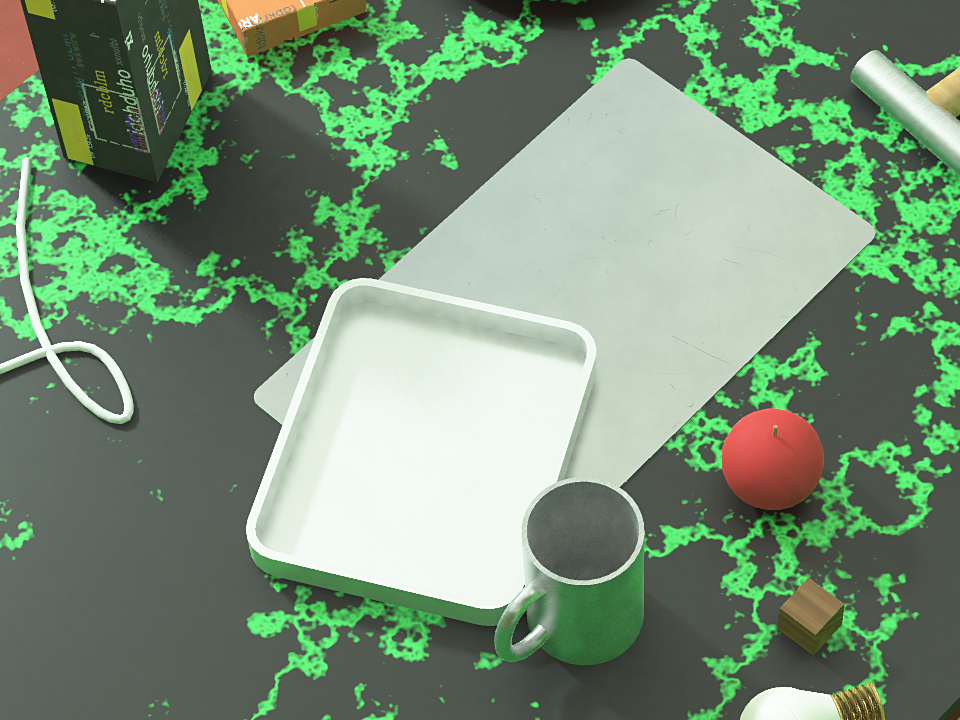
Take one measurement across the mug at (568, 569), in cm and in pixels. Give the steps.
Physical span ~ 6.8 cm
Endpoints: (524, 568), (643, 573)
Apparent span = sqrt((643 - 524)**2 + (573 - 568)**2) = 119 px
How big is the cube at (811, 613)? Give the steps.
Physical span ~ 3.5 cm
Endpoints: (792, 639), (828, 593)
Apparent span = sqrt((828 - 792)**2 + (639 - 593)**2) = 58 px
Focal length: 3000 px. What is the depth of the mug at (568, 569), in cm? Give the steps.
Distance from the camera = focal length * physical span / apparent span = 3000 * 6.8 / 119 = 171.4 cm
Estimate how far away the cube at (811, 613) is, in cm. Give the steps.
Distance from the camera = focal length * physical span / apparent span = 3000 * 3.5 / 58 = 181.0 cm
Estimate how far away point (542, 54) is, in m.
2.005
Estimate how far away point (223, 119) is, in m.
1.988
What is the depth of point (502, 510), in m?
1.818
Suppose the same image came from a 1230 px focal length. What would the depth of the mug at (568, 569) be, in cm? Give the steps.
Distance from the camera = focal length * physical span / apparent span = 1230 * 6.8 / 119 = 70.3 cm
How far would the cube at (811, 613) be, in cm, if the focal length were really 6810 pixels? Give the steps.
Distance from the camera = focal length * physical span / apparent span = 6810 * 3.5 / 58 = 410.9 cm
